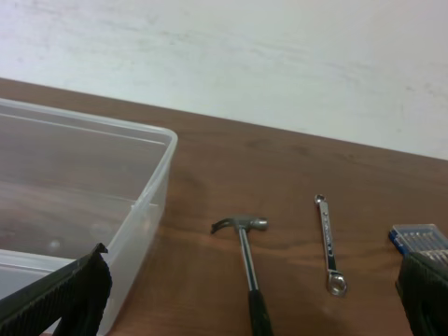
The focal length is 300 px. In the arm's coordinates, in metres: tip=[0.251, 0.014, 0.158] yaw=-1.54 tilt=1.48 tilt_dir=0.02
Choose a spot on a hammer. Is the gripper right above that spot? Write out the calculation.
Hammer: pixel (245, 223)
Where the gripper would land: below the image
Gap right in the image ≈ 0.015 m
Gap up in the image ≈ 0.215 m
Image right, in the arm's axes = (cos(yaw), sin(yaw)) = (cos(-1.54), sin(-1.54)) = (0.031, -1.000)
Image up, in the arm's axes = (-sin(yaw), cos(yaw)) = (1.000, 0.031)
Move = gap right * image right + gap up * image up = 0.015 * (0.031, -1.000) + 0.215 * (1.000, 0.031) = (0.215, -0.008) m
New position = tip + move = (0.251, 0.014) + (0.215, -0.008) = (0.466, 0.006) m
Length of the move = sqrt(0.215^2 + (-0.008)^2) = 0.215 m
Lined up (within 0.02 m)? 0.215 >= 0.02, so no
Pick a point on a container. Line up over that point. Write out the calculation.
Container: pixel (62, 171)
Where the gripper would land: below the image
Gap right in the image ≈ -0.203 m
Gap up in the image ≈ 0.231 m
Image right, in the arm's axes = (cos(yaw), sin(yaw)) = (cos(-1.54), sin(-1.54)) = (0.031, -1.000)
Image up, in the arm's axes = (-sin(yaw), cos(yaw)) = (1.000, 0.031)
Move = gap right * image right + gap up * image up = -0.203 * (0.031, -1.000) + 0.231 * (1.000, 0.031) = (0.225, 0.210) m
New position = tip + move = (0.251, 0.014) + (0.225, 0.210) = (0.476, 0.224) m
Length of the move = sqrt(0.225^2 + 0.210^2) = 0.308 m
Lined up before moving (within 0.02 m)? 0.308 >= 0.02, so no
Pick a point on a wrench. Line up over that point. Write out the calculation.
Wrench: pixel (335, 281)
Where the gripper would land: below the image
Gap right in the image ≈ 0.112 m
Gap up in the image ≈ 0.150 m
Image right, in the arm's axes = (cos(yaw), sin(yaw)) = (cos(-1.54), sin(-1.54)) = (0.031, -1.000)
Image up, in the arm's axes = (-sin(yaw), cos(yaw)) = (1.000, 0.031)
Move = gap right * image right + gap up * image up = 0.112 * (0.031, -1.000) + 0.150 * (1.000, 0.031) = (0.153, -0.107) m
New position = tip + move = (0.251, 0.014) + (0.153, -0.107) = (0.404, -0.093) m
Length of the move = sqrt(0.153^2 + (-0.107)^2) = 0.187 m
Lined up before moving (within 0.02 m)? 0.187 >= 0.02, so no
